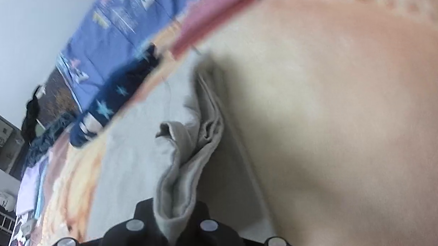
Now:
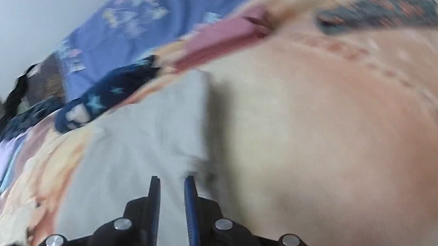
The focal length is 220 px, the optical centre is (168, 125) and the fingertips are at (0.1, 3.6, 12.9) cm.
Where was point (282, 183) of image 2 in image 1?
[321, 166]
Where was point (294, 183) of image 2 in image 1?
[335, 165]
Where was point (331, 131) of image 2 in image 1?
[368, 92]
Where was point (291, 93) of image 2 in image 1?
[308, 54]
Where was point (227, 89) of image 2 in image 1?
[234, 64]
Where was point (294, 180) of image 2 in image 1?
[335, 161]
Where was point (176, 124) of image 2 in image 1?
[185, 117]
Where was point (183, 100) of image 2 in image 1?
[188, 86]
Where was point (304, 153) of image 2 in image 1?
[342, 125]
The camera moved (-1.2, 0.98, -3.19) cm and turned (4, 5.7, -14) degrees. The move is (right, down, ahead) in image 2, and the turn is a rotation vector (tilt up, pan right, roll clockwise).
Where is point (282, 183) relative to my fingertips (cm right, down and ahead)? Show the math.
Match in image 1: (321, 166)
Lens distortion: too large to triangulate
Estimated depth ≈ 14.3 cm
Right of the camera ≈ 8.4 cm
Down from the camera ≈ 4.3 cm
Offset = (right, down, depth) - fingertips = (8.4, 4.3, 14.3) - (0.1, 3.6, 12.9) = (8.3, 0.7, 1.4) cm
If I closed now, would that point be between the fingertips? no
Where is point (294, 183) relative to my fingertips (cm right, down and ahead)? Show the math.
Match in image 1: (335, 165)
Lens distortion: too large to triangulate
Estimated depth ≈ 13.7 cm
Right of the camera ≈ 9.1 cm
Down from the camera ≈ 4.2 cm
Offset = (right, down, depth) - fingertips = (9.1, 4.2, 13.7) - (0.1, 3.6, 12.9) = (9.0, 0.6, 0.8) cm
If I closed now, would that point be between the fingertips? no
